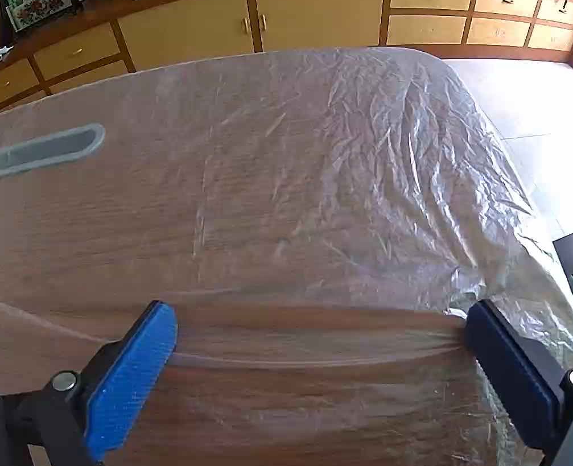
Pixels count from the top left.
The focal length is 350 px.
| plastic sheet position in the image | 313,334 |
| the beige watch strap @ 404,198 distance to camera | Not in frame |
| point 104,103 depth (from camera) | 19.2 cm |
| depth at point 122,104 | 18.9 cm |
